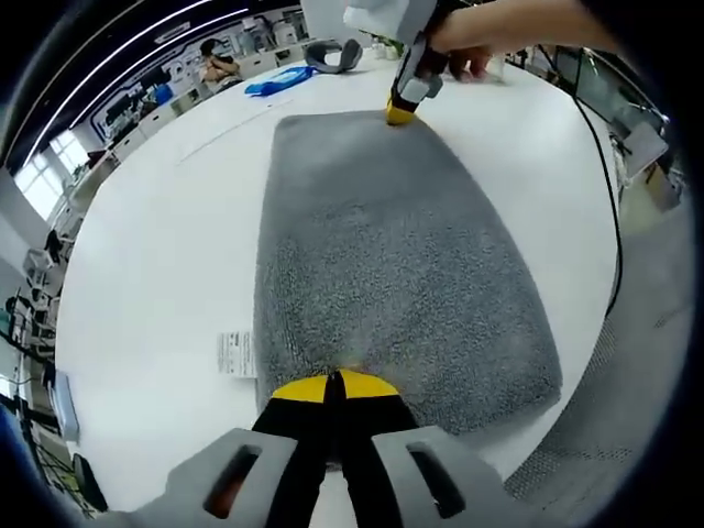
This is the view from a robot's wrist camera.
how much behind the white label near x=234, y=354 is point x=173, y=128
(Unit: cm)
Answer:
38.8 cm
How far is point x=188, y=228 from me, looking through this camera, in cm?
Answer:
21.4 cm
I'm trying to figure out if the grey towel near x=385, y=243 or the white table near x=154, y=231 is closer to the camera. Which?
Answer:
The grey towel
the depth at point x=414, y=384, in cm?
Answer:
10.2 cm
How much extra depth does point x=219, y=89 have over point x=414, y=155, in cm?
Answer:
115.2 cm
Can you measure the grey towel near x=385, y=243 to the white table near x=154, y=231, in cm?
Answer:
28.7 cm
